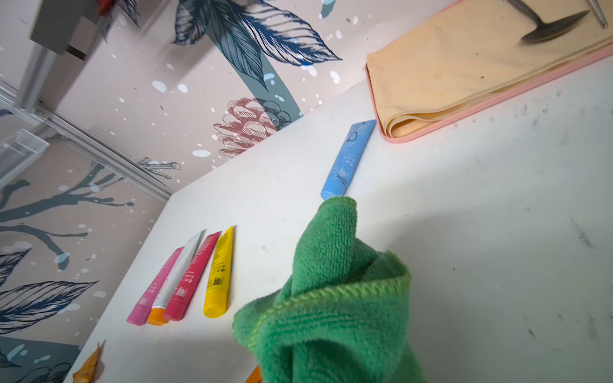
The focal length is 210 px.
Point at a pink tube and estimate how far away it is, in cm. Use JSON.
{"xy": [139, 314], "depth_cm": 39.2}
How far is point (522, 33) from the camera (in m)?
0.21
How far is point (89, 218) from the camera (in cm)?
62.8
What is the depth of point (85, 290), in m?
0.59
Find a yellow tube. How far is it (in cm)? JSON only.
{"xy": [215, 301], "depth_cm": 26.9}
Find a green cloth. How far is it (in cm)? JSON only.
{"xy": [324, 330], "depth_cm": 5.9}
